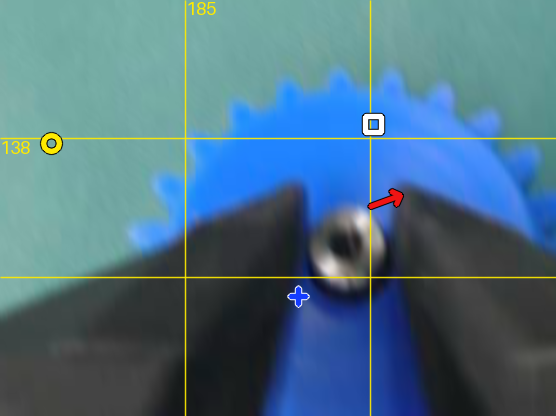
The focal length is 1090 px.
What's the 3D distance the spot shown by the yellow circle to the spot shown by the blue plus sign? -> It comes to 0.091 m.
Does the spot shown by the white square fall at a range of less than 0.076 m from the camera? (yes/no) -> no
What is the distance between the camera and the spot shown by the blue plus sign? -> Approximately 0.161 m.
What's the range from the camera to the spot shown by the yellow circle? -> I'd estimate 0.232 m.
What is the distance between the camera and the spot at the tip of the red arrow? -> It's roughly 0.149 m from the lens.
